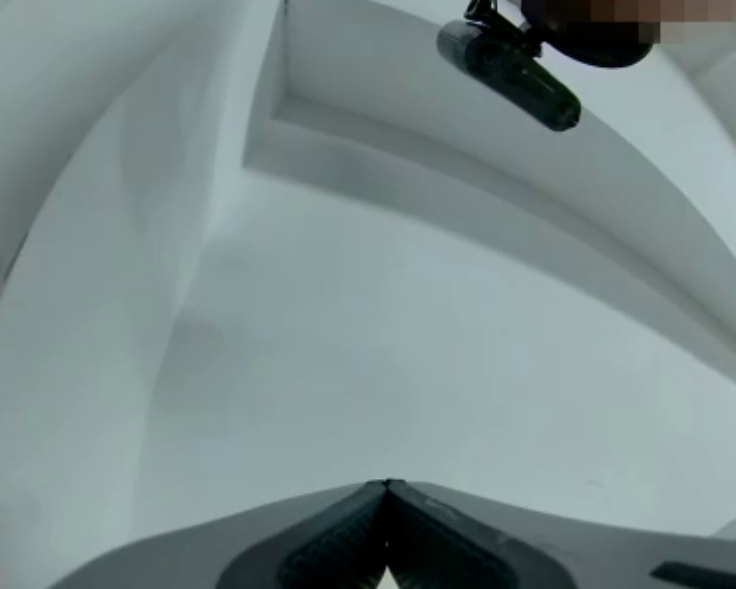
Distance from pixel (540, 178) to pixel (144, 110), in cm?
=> roughly 49.3 cm
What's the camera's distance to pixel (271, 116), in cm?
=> roughly 37.3 cm
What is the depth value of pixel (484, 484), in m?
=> roughly 0.291 m
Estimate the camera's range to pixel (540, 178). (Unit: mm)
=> roughly 426 mm
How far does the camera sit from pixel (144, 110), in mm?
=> roughly 159 mm
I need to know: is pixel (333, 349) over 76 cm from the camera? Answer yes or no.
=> no
